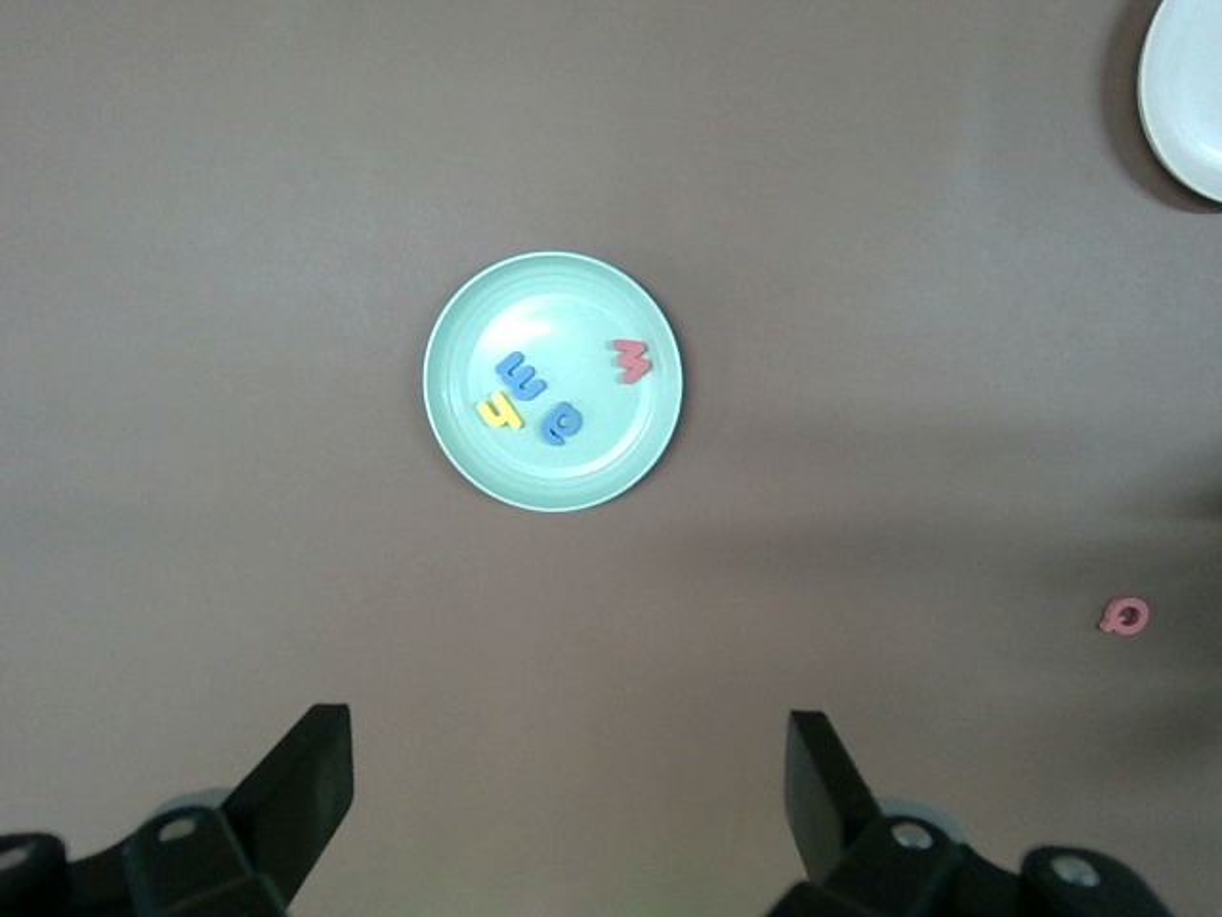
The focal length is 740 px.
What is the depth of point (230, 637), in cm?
62.7
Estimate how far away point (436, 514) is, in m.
0.61
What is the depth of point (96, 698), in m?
0.64
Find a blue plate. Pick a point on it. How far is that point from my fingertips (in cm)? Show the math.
Where the fingertips would meet: pixel (570, 746), depth ~ 16.4 cm
Blue plate: pixel (554, 373), depth ~ 58.5 cm
Forward = object depth - fingertip depth = 58.5 - 16.4 = 42.1 cm
Right of the fingertips ~ -3.9 cm
Down from the fingertips ~ -13.6 cm
Distance = sqrt(forward**2 + right**2 + down**2) = sqrt(42.1**2 + (-3.9)**2 + (-13.6)**2) = 44.4 cm
